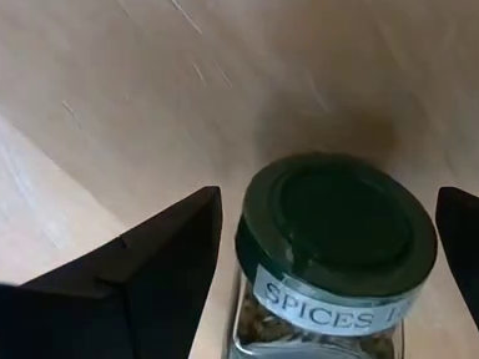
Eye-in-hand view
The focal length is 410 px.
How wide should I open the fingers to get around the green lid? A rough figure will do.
42 mm.
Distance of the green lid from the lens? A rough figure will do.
83 mm.
